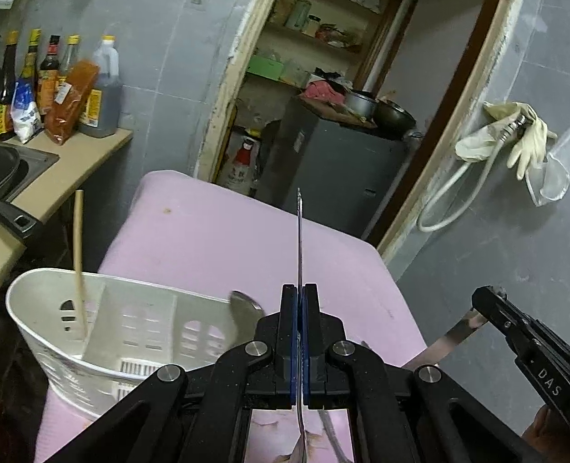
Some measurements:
Any idea how far the flat metal handle near (453, 338) is from the counter near (80, 161)?
a. 990 mm b. 658 mm
Answer:
b. 658 mm
Which object, the pink table near (221, 243) or the flat metal handle near (453, 338), has more distance to the camera?
a. the flat metal handle b. the pink table
Answer:
b. the pink table
How far is the spoon bowl near (244, 306) located from pixel (155, 68)?
a. 1351 mm b. 324 mm c. 662 mm
Answer:
c. 662 mm
depth from camera for the counter near (80, 161)
a. 451 mm b. 251 mm c. 78 mm d. 139 mm
Answer:
a. 451 mm
How far from the camera would you say pixel (279, 57) is?
a. 2783 mm b. 1679 mm c. 4615 mm
Answer:
b. 1679 mm
